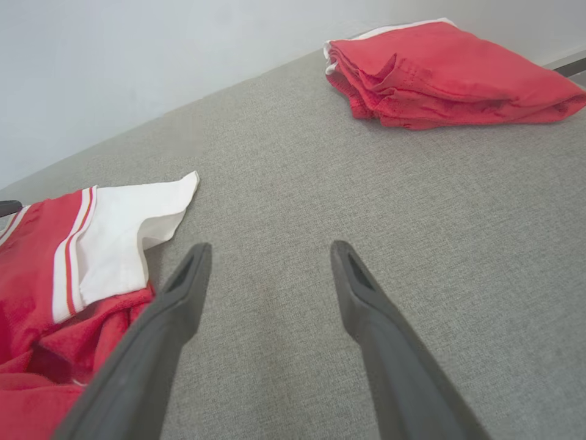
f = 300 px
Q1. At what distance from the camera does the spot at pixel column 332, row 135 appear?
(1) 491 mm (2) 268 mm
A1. (2) 268 mm

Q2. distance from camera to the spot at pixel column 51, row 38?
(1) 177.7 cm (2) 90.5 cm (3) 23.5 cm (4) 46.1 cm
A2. (4) 46.1 cm

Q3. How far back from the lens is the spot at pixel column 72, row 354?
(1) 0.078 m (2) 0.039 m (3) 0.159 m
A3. (3) 0.159 m

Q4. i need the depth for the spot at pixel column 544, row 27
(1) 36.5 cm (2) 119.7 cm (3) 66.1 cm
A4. (3) 66.1 cm

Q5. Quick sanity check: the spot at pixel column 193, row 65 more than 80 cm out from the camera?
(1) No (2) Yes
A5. (1) No

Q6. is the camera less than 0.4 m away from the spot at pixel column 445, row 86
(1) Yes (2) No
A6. (1) Yes

